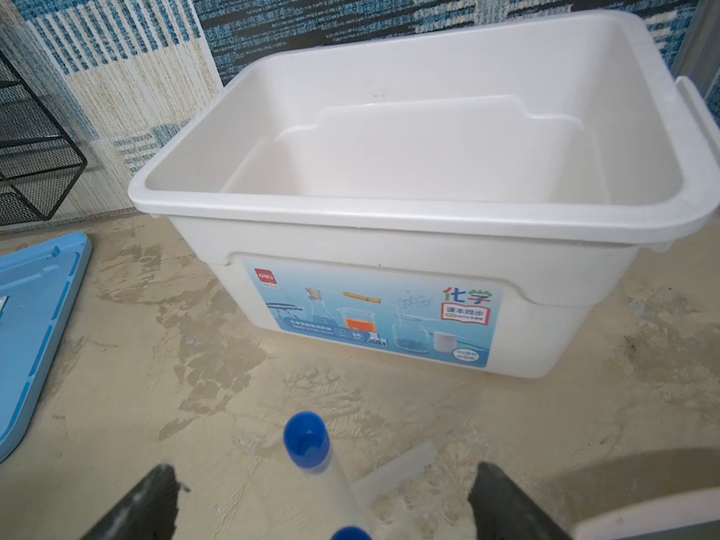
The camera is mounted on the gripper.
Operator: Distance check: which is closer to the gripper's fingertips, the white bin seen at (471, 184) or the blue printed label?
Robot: blue printed label
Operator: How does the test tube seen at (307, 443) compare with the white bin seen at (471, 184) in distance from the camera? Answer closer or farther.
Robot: closer
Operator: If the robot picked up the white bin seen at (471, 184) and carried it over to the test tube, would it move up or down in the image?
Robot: down
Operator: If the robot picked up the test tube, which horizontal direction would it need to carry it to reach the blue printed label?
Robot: right
